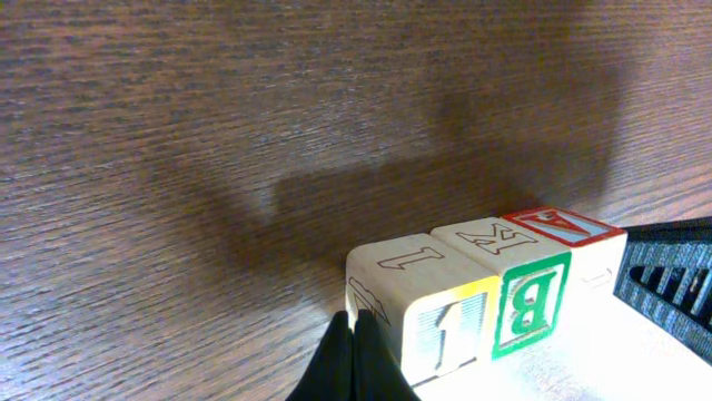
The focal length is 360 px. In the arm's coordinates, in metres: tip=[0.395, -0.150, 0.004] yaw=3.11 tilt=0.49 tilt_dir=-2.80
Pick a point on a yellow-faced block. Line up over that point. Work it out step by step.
Yellow-faced block: pixel (446, 323)
Where the gripper would land: (331, 300)
Gap right in the picture: about 0.019 m
Gap up in the picture: about 0.006 m, after correcting for the viewing angle (in raw pixels, the point is below the landing spot)
Picture right, in the arm's axes = (cos(yaw), sin(yaw)) = (cos(3.11), sin(3.11)) = (-1.000, 0.032)
Picture up, in the arm's axes = (-sin(yaw), cos(yaw)) = (-0.032, -1.000)
Move = gap right * picture right + gap up * picture up = 0.019 * (-1.000, 0.032) + 0.006 * (-0.032, -1.000) = (-0.019, -0.005) m
Target = tip + move = (0.395, -0.150) + (-0.019, -0.005) = (0.376, -0.155) m
Length of the move = sqrt((-0.019)^2 + (-0.005)^2) = 0.01965 m
Lined up before the move (within 0.02 m)? 0.01965 < 0.02, so yes
